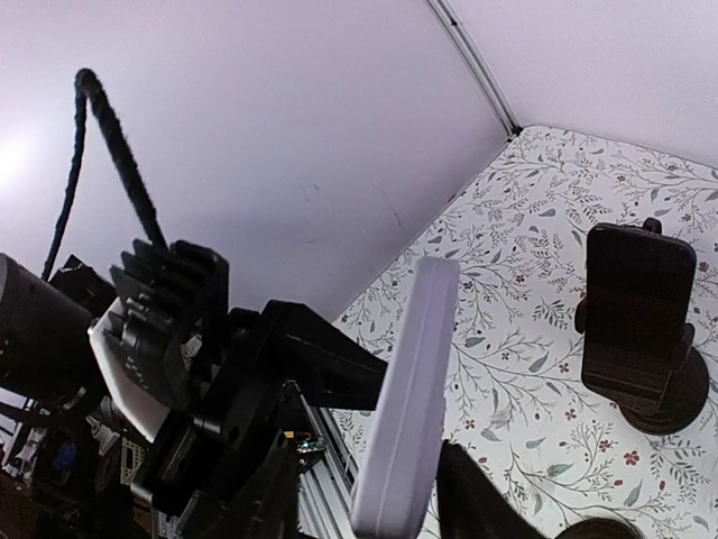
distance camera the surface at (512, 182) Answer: 68.8 centimetres.
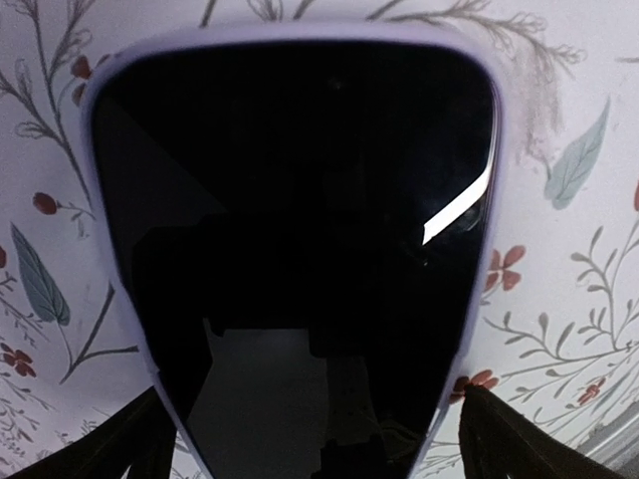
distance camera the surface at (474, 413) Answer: 8.2 centimetres.
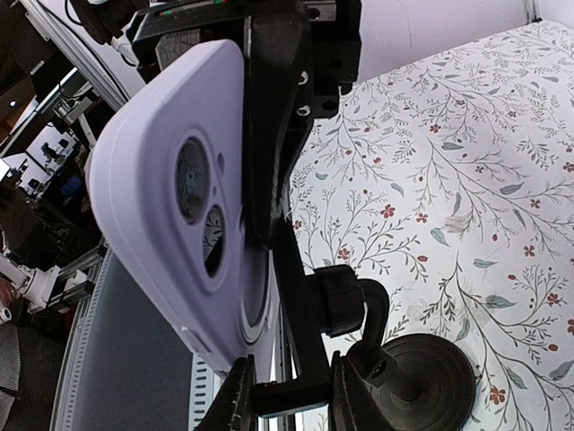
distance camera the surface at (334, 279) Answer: 10.3 centimetres.
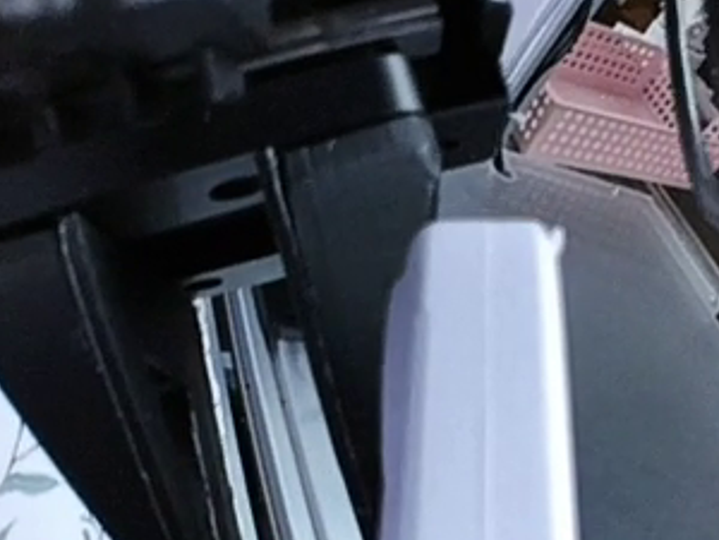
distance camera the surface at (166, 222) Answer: 11.3 centimetres.
